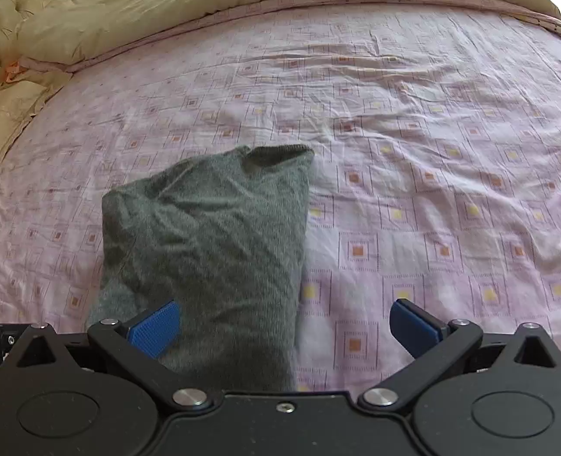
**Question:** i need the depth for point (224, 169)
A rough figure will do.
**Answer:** about 36 cm

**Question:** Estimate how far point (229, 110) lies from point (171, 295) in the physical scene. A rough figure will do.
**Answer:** about 28 cm

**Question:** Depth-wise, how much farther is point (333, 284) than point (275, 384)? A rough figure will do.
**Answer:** about 4 cm

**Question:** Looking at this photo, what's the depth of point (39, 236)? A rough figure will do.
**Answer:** about 39 cm

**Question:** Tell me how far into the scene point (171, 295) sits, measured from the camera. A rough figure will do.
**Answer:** about 28 cm

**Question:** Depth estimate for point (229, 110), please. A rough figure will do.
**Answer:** about 45 cm

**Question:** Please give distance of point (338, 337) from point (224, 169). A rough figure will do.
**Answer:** about 22 cm

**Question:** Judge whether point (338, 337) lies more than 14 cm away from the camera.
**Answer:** yes

